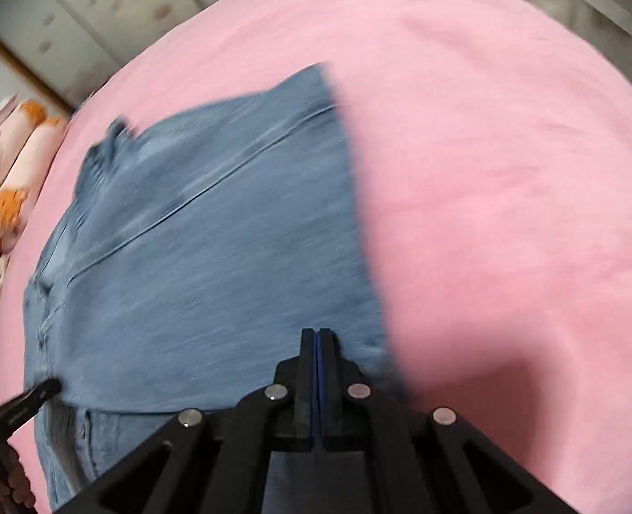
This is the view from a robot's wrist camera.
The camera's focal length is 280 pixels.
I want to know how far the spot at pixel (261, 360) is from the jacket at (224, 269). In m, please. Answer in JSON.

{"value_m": 0.053}

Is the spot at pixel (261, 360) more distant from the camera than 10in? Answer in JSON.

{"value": false}

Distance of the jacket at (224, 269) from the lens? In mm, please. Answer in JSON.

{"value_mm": 143}

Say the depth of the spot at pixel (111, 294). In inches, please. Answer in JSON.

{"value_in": 6.9}

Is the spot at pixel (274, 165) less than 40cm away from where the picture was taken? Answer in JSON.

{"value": true}

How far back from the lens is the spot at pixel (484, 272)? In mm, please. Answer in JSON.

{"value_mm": 104}

